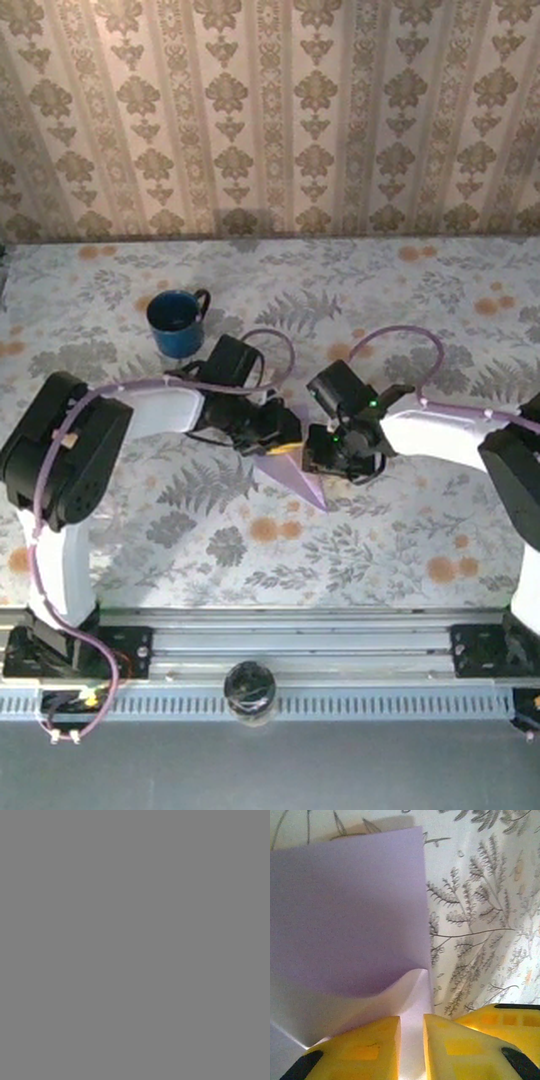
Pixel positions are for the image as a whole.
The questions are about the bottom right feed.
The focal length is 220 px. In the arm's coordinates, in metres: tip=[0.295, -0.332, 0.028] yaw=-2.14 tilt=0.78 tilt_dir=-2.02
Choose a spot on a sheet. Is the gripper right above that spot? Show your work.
Sheet: pixel (327, 911)
Going straight down, the gripper lands at: (400, 1017)
Offset right in the picture ~ -0.025 m
Offset up in the picture ~ 0.053 m
Picture right, in the arm's axes = (cos(yaw), sin(yaw)) = (cos(-2.14), sin(-2.14)) = (-0.539, -0.842)
Picture up, in the arm's axes = (-sin(yaw), cos(yaw)) = (0.842, -0.539)
Move = offset right * picture right + offset up * picture up = -0.025 * (-0.539, -0.842) + 0.053 * (0.842, -0.539) = (0.058, -0.008) m
Target = tip + move = (0.295, -0.332) + (0.058, -0.008) = (0.353, -0.340) m
Distance to move = sqrt(0.058**2 + (-0.008)**2) = 0.059 m
Lined up (within 0.02 m)? 0.059 >= 0.02, so no
